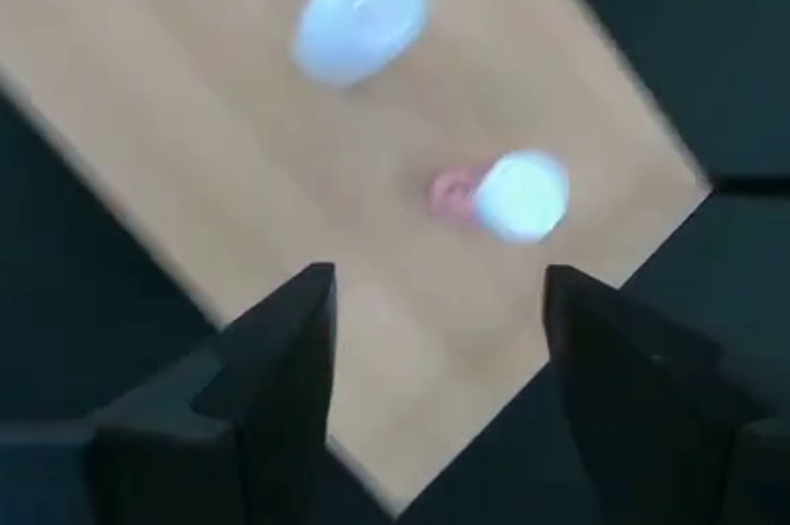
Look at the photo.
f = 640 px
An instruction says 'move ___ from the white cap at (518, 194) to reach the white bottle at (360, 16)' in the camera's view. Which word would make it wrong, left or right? right
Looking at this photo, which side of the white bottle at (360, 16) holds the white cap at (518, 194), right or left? right
